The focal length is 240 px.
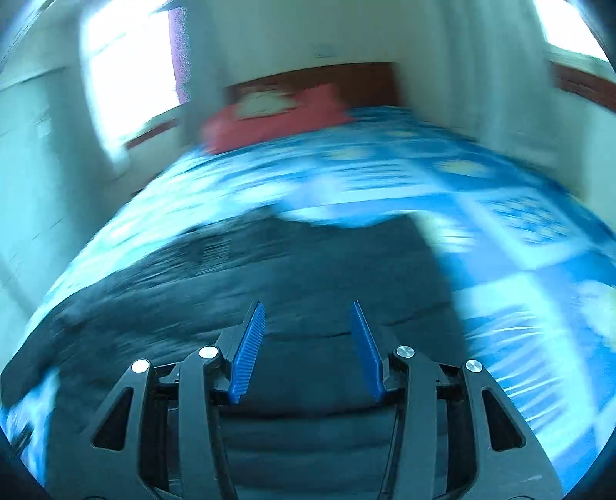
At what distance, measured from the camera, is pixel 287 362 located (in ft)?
0.608

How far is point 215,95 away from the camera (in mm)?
1283

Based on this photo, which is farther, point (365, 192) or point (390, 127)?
point (390, 127)

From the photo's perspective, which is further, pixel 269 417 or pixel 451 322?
pixel 451 322

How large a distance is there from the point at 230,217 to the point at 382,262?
31.7 cm

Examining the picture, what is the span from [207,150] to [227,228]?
107.1cm

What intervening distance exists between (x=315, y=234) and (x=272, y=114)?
42.45 inches

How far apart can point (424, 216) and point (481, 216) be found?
0.104 m

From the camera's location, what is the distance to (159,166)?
63.81 inches

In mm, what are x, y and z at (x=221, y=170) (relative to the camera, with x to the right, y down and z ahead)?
(-318, -287, 799)

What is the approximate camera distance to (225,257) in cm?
32.4

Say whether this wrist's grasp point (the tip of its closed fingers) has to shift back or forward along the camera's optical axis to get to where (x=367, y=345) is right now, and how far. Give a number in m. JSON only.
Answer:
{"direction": "back", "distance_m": 0.048}

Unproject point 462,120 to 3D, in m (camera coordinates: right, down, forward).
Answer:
(0.521, -0.430, 0.583)

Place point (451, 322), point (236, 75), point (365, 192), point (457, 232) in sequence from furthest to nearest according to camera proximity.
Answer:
1. point (236, 75)
2. point (365, 192)
3. point (457, 232)
4. point (451, 322)

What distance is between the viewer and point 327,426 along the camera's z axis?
0.455ft

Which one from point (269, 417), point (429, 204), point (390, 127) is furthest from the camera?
point (390, 127)

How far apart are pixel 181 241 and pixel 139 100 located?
2077 millimetres

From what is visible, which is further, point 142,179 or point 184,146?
point 142,179

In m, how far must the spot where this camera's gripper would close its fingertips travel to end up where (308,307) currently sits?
0.102

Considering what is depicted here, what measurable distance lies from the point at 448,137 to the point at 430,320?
2.623 ft

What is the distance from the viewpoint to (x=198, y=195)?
2.065 ft

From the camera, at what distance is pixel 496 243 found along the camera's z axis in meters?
0.253

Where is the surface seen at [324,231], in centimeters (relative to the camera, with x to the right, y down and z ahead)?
(2.3, -2.4, 33.0)

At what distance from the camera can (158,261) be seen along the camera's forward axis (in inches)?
14.18

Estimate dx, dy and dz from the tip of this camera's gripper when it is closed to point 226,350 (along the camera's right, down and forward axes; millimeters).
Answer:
(-31, 0, -52)

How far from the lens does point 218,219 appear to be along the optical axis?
0.460 m

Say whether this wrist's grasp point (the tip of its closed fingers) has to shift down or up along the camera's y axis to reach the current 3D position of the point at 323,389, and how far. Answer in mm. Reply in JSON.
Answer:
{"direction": "down", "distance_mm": 74}
